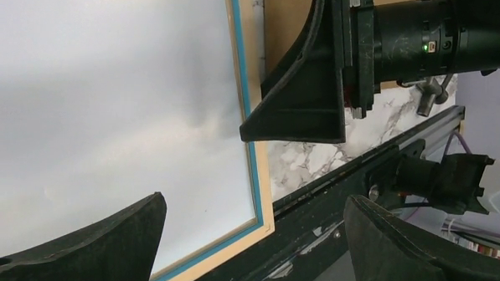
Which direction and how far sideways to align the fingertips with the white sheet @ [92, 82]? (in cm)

left: 11.4

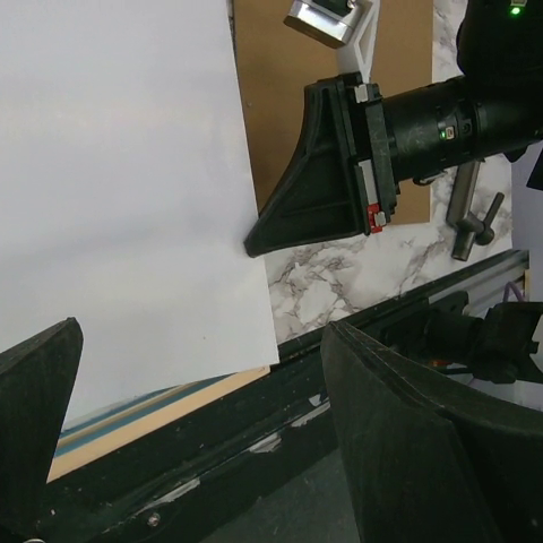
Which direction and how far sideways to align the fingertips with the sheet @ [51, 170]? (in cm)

left: 11.0

